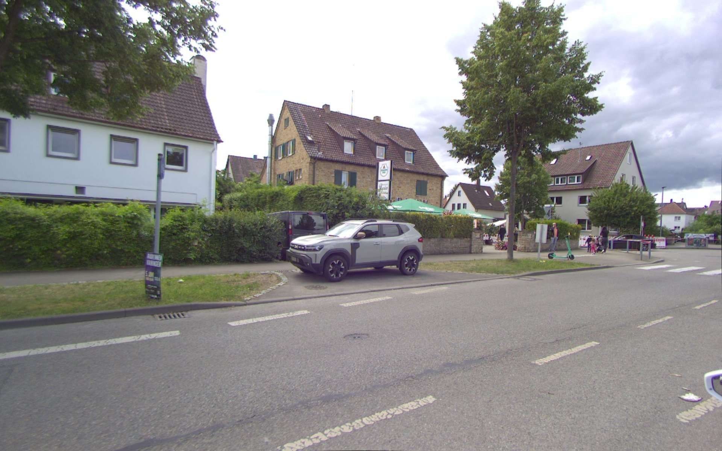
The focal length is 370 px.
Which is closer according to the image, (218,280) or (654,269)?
(218,280)

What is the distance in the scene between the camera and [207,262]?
11968 millimetres

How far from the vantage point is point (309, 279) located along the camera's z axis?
9781mm

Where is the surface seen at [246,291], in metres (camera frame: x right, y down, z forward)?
(-2.55, 1.32, 8.02)

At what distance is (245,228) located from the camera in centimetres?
1324

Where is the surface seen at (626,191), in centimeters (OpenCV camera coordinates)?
(2891, -385, 4073)

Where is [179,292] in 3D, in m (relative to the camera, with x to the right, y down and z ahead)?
(-3.62, 1.23, 7.30)

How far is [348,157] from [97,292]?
25.5 m

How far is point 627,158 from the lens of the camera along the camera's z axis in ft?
160

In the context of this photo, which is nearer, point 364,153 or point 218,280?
point 218,280

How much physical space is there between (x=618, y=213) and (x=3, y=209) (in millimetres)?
49183

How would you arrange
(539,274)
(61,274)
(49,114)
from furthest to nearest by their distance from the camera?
(49,114), (539,274), (61,274)

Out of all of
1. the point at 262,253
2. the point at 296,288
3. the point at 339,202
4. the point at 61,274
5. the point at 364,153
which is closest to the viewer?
the point at 296,288

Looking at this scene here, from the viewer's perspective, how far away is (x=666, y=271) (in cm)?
1345

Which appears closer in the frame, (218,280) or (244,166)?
(218,280)

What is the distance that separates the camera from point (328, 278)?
987 centimetres

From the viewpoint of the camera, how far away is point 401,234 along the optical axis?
1134cm

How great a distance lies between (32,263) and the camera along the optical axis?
10.0 m

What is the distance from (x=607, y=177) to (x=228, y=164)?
173 ft

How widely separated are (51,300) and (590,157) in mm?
57243

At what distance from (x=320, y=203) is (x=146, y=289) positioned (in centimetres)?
1002

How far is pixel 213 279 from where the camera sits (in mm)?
9375

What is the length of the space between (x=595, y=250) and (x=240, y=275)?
2182cm
